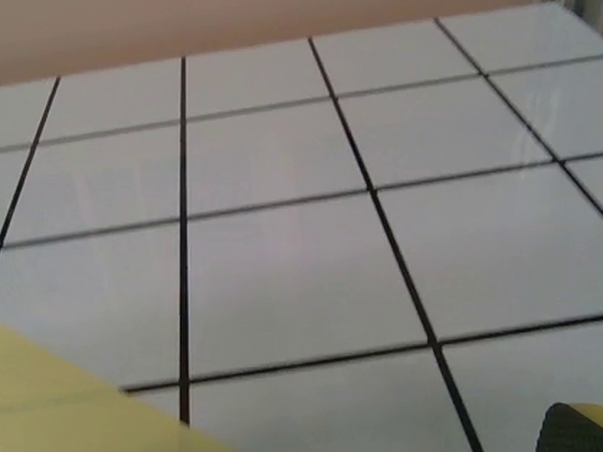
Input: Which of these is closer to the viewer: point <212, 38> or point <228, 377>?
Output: point <228, 377>
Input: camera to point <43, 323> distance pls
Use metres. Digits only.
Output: 0.249
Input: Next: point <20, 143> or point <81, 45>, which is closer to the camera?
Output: point <20, 143>
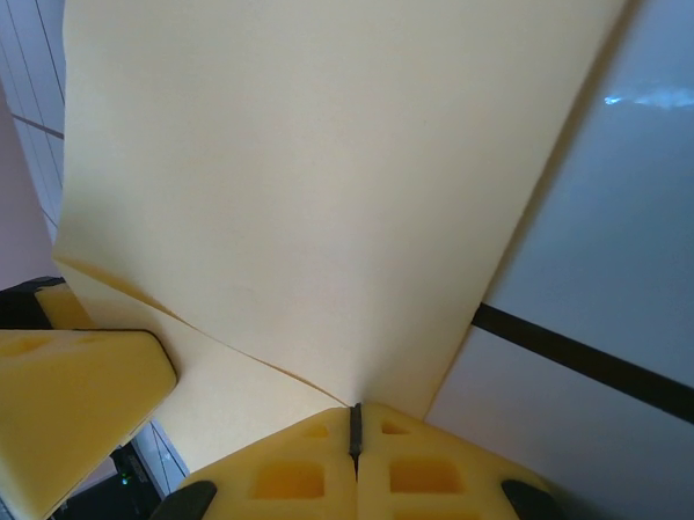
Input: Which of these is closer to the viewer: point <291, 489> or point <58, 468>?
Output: point <291, 489>
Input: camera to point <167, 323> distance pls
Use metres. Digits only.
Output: 0.134
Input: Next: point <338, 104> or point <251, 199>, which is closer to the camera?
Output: point <338, 104>
